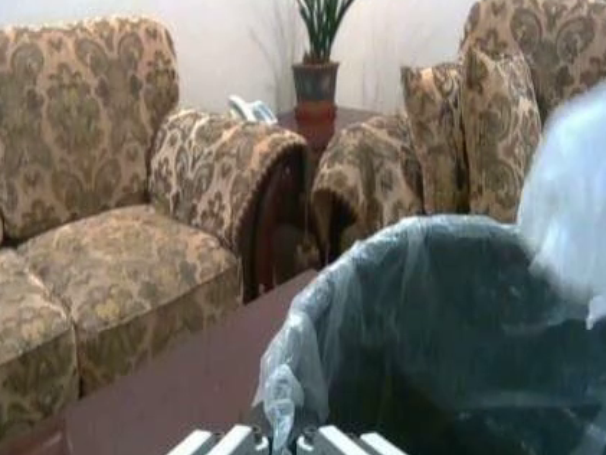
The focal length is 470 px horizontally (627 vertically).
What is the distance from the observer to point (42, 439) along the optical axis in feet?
2.34

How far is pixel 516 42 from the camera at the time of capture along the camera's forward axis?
176.0cm

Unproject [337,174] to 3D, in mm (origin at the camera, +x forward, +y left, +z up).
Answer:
(1470, -102, 121)

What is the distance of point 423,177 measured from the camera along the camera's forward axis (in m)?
1.48

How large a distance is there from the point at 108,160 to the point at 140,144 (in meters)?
0.14

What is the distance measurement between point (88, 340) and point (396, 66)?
2538 millimetres

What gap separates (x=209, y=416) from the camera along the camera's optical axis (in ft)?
2.49

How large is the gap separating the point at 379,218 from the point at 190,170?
0.67 metres

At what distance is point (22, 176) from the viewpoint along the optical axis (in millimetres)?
1510

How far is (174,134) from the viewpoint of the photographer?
5.822ft

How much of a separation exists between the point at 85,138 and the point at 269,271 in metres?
0.76

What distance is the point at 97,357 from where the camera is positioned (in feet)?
3.75

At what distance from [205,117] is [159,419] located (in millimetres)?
1154

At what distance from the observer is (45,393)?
1.06 meters

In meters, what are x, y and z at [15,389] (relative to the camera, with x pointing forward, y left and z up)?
(1.006, 0.667, -0.280)

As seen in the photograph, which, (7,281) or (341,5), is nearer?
(7,281)

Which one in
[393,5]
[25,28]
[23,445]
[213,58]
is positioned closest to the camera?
[23,445]

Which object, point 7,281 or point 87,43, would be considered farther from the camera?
point 87,43

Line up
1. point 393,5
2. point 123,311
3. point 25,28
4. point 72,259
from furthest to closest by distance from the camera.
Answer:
1. point 393,5
2. point 25,28
3. point 72,259
4. point 123,311

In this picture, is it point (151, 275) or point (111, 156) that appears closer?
point (151, 275)

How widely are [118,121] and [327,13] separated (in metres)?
1.27

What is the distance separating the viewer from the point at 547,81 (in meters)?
1.69

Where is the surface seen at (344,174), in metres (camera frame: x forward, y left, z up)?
(1.467, -0.123, 0.120)
